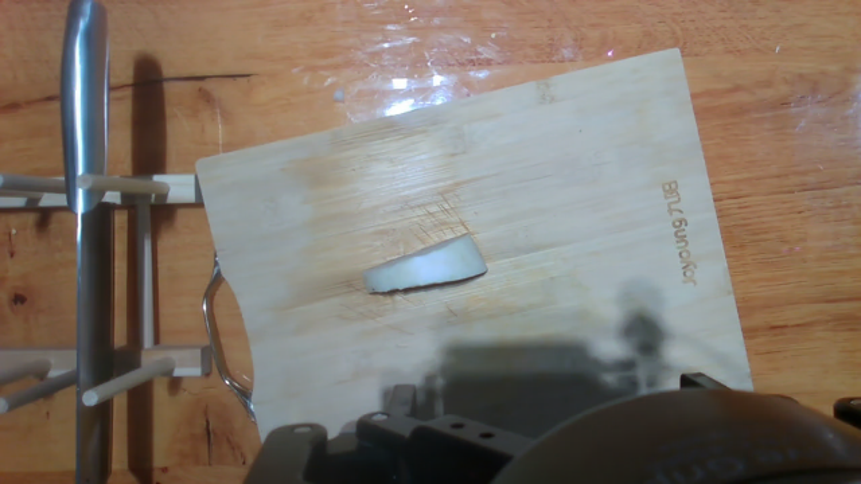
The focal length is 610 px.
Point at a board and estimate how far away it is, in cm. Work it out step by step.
Location: (552, 166)
Edge pixels: (246, 322), (716, 217)
Span in the image = √((716 − 246)² + (322 − 217)²) = 482 px
Actual span ≈ 32.2 cm
Distance = focal length × actual span / span in the image = 610 × 32.2 / 482 = 40.8 cm
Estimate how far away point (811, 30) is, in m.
0.421
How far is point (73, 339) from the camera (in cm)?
42.9
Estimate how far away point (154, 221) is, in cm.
42.7
